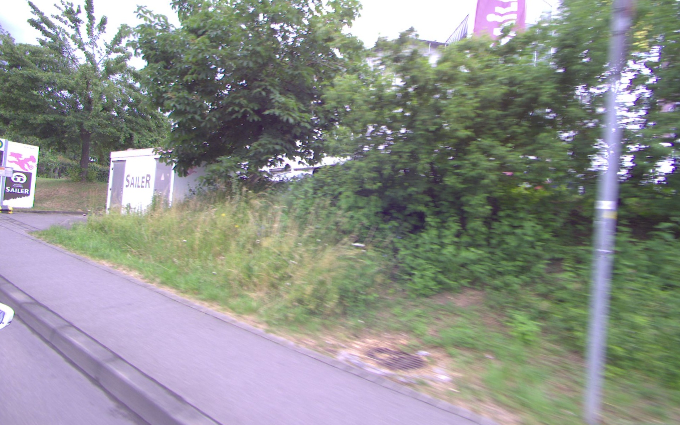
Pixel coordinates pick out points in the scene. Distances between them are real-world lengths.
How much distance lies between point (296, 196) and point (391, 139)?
2.43m

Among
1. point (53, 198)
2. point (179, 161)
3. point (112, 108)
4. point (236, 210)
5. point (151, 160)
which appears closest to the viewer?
point (236, 210)

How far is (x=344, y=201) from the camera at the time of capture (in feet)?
20.1

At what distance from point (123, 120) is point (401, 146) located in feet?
56.8

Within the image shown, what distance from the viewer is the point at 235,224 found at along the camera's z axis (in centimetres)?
743

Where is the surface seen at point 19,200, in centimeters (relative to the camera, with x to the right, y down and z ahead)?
(-1251, -79, 1359)

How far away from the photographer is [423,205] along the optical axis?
5867 mm

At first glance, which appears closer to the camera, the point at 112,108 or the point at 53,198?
the point at 53,198

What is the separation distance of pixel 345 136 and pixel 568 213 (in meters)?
4.32

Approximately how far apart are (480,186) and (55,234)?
30.8ft

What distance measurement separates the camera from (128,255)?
22.0 feet

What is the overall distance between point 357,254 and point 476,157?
222cm

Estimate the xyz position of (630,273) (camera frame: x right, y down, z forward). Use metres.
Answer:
(3.48, 0.59, 4.20)

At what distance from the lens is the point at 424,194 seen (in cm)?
657

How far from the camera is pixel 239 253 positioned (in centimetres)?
526

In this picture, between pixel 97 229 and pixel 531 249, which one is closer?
pixel 531 249

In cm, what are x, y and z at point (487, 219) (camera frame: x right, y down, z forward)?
(266, -5, 636)

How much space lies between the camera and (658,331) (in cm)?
354

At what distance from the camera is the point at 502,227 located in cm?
532

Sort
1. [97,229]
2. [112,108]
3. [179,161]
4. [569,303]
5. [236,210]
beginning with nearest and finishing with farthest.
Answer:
[569,303] → [236,210] → [97,229] → [179,161] → [112,108]

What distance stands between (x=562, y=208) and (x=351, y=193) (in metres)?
3.38

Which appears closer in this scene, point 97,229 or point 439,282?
point 439,282

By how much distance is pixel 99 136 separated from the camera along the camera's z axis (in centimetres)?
1654
